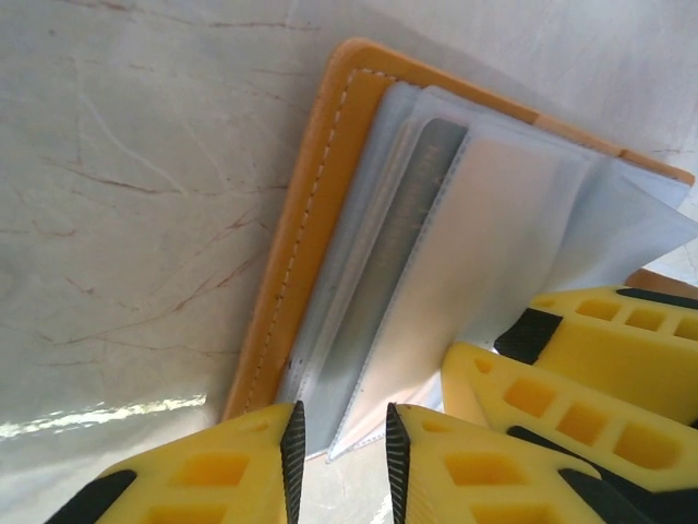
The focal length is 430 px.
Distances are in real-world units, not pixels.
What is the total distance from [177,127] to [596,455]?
0.306 feet

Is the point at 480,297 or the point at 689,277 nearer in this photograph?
the point at 480,297

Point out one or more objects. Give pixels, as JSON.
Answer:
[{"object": "clear sleeve", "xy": [360, 360]}]

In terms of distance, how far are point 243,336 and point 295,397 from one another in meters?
0.018

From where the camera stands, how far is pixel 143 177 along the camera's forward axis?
0.063 metres

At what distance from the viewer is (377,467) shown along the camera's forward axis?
6.21 inches

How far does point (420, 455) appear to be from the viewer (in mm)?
67

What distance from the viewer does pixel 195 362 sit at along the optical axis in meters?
0.086

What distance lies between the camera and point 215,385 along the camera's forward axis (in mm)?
93

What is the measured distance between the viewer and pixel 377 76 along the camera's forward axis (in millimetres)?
68

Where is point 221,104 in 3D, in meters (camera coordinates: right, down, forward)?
(-0.018, -0.024, 0.064)

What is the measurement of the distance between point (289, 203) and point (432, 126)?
29mm

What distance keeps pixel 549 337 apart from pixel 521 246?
0.030 m

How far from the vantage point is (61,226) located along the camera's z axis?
61mm

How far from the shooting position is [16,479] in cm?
7.8

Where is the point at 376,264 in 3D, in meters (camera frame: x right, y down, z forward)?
(0.007, 0.000, 0.086)

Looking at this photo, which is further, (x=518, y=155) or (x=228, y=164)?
(x=518, y=155)

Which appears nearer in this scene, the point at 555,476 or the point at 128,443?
the point at 555,476
